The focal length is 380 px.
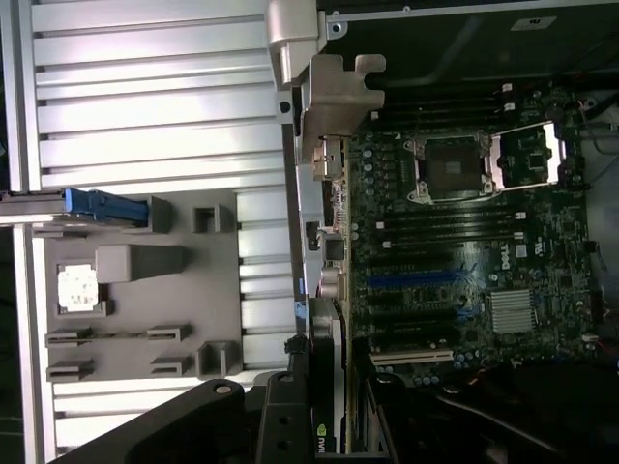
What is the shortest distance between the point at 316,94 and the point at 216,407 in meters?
0.10

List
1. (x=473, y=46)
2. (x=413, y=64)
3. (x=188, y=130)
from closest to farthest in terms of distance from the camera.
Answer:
(x=473, y=46), (x=413, y=64), (x=188, y=130)

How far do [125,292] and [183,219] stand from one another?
0.341 ft

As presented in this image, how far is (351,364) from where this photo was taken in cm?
13.4

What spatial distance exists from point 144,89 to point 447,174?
356 mm

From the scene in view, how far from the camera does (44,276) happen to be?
1.416 feet

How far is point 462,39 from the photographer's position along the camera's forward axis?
0.32 metres

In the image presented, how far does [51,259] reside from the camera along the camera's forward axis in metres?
0.43

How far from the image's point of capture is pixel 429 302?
0.41 m

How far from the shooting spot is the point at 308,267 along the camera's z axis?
26.1 cm

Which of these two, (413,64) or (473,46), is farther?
(413,64)

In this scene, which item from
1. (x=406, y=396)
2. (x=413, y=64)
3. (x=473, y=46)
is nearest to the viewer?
(x=406, y=396)

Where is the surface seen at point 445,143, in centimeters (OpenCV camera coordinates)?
(14.8, -10.1, 41.1)

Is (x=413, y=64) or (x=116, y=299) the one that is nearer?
(x=413, y=64)

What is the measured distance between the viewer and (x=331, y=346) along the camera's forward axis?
0.449 feet

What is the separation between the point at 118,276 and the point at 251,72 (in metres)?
0.28

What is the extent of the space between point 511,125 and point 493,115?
0.02 meters

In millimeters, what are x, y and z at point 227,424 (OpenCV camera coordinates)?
(-20, 48, 96)

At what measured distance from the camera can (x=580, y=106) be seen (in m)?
0.40

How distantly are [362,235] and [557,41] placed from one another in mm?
249

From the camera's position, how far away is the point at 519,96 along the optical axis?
409 millimetres

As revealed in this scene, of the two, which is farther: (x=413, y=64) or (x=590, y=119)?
(x=590, y=119)

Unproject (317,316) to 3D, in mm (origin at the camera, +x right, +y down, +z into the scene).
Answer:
(4, 31, 148)
